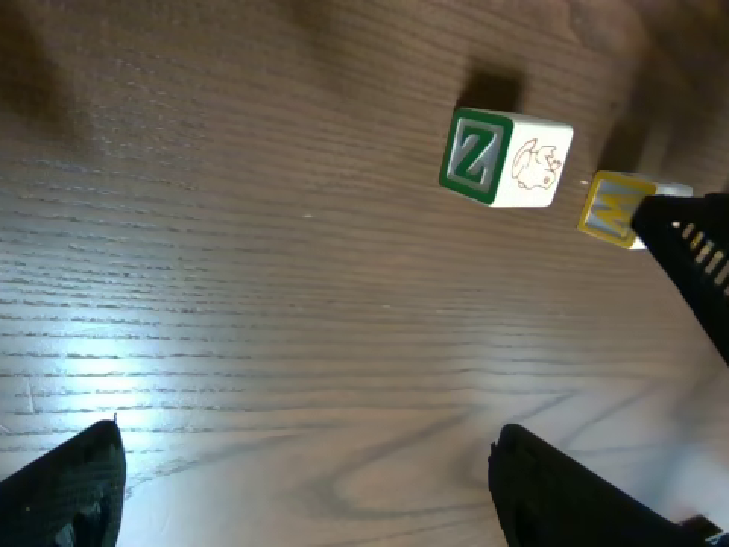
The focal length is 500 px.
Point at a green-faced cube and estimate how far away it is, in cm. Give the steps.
Pixel: (506, 154)
Opposite edges: (446, 149), (561, 171)
Size in pixels = √((561 − 446)² + (171 − 149)²) = 117 px
Actual size ≈ 4.1 cm
Depth = focal length × actual size ÷ size in pixels = 500 × 4.1 ÷ 117 = 17.5 cm
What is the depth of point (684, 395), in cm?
39.2
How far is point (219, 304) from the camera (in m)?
0.173
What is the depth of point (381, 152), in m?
0.177
